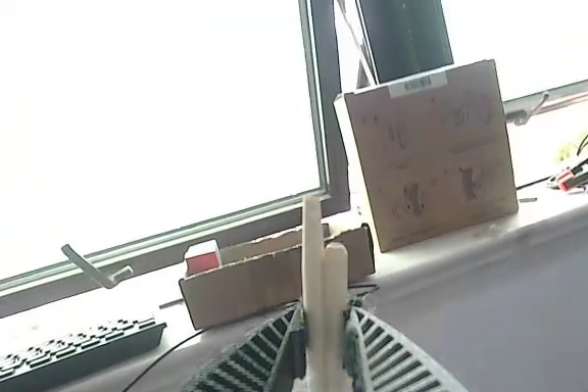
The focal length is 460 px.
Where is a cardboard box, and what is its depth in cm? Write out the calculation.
Pixel: (425, 135)
Opposite edges: (412, 77), (452, 230)
Size in the image = √((452 - 412)² + (230 - 77)²) = 158 px
Real size ≈ 18.4 cm
Distance = focal length × real size / size in the image = 460 × 18.4 / 158 = 53.6 cm
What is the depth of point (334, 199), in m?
0.785
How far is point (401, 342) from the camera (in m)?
0.113
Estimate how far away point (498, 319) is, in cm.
54.3
